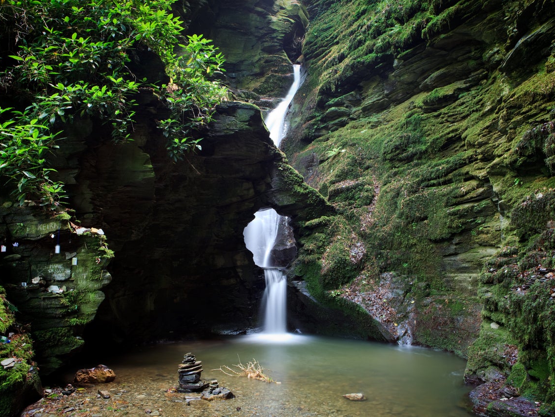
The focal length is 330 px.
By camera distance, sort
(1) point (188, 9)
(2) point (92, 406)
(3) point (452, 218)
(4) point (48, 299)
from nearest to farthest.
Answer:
(2) point (92, 406) < (4) point (48, 299) < (3) point (452, 218) < (1) point (188, 9)

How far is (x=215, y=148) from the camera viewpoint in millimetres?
9582

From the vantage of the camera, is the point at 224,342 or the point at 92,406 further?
the point at 224,342

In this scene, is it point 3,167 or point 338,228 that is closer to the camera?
point 3,167

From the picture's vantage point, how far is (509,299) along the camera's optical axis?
497 cm

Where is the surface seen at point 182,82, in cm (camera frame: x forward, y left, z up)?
(793, 229, 301)

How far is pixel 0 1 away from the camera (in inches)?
219

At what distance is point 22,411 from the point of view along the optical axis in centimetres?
369

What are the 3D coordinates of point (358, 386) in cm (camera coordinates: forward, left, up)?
(552, -133, -292)

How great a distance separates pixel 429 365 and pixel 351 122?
9588mm

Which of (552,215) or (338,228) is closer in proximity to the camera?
(552,215)

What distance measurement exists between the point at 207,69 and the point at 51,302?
586 cm

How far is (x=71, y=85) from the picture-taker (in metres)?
5.94

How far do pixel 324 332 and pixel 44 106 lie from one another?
347 inches

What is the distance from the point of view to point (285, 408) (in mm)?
4478

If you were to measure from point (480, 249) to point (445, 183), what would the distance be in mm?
2113

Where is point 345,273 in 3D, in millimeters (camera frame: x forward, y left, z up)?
(10130, -2036, -1942)

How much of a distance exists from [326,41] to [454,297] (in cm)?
1410

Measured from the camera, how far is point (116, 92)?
6.58 m

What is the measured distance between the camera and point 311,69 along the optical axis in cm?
1719

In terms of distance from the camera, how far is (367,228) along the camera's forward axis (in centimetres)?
1064

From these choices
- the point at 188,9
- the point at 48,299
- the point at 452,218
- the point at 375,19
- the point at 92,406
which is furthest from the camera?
the point at 375,19

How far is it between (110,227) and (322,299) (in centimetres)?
619
